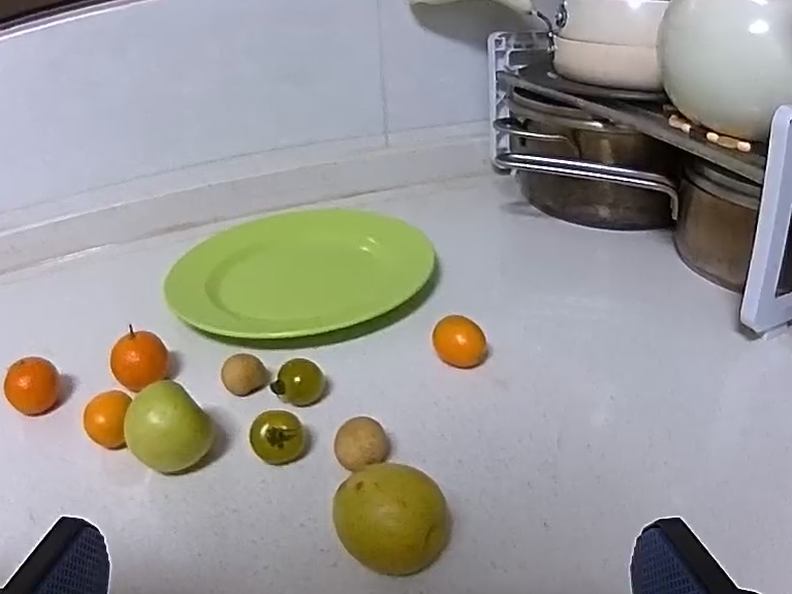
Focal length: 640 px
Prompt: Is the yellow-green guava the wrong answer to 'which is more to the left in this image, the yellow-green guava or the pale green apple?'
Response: Yes.

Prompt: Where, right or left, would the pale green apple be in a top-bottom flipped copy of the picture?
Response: Left.

